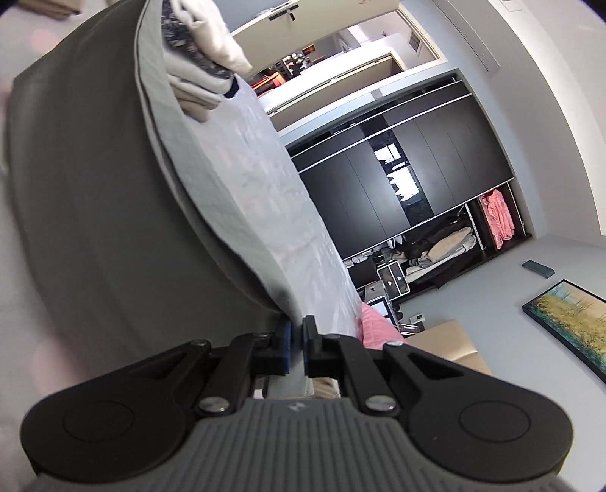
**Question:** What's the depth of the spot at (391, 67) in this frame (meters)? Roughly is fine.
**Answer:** Roughly 3.27 meters.

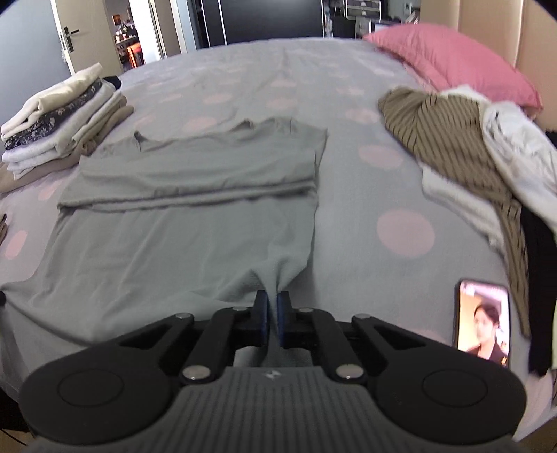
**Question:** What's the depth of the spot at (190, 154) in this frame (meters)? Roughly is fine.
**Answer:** Roughly 0.39 meters.

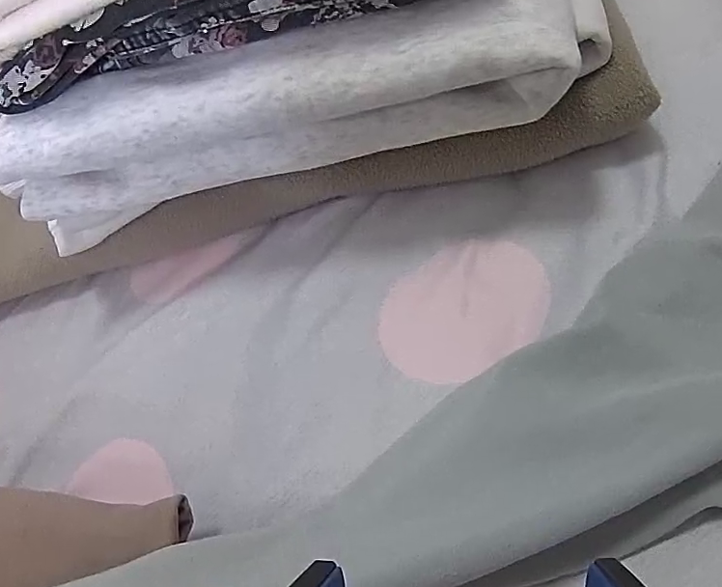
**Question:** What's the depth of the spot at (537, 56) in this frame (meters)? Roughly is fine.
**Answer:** Roughly 0.24 meters.

